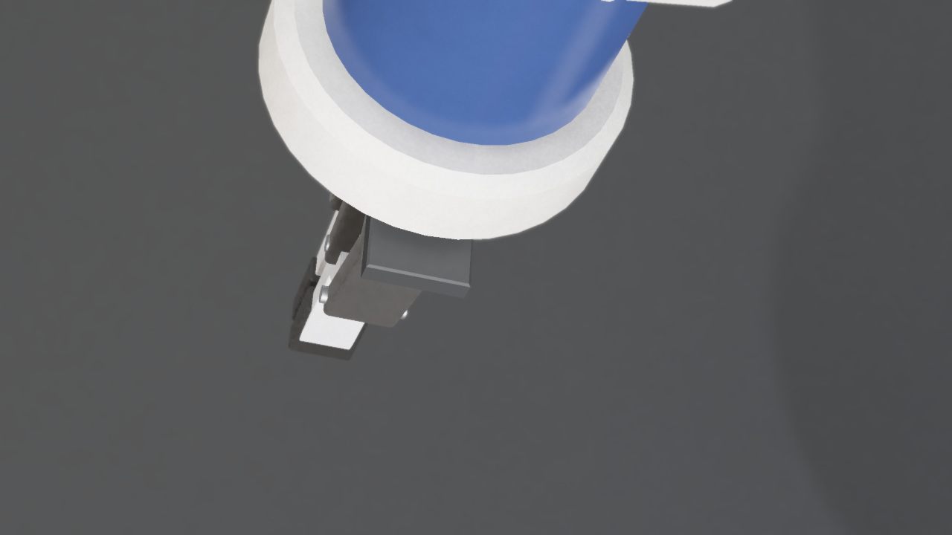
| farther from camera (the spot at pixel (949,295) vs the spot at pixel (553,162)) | spot at pixel (949,295) |
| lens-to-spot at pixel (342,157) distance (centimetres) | 40.9 |
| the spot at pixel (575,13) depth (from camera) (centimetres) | 37.2 |
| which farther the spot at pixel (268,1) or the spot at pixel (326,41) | spot at pixel (268,1) |
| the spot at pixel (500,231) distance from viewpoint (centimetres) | 42.5 |
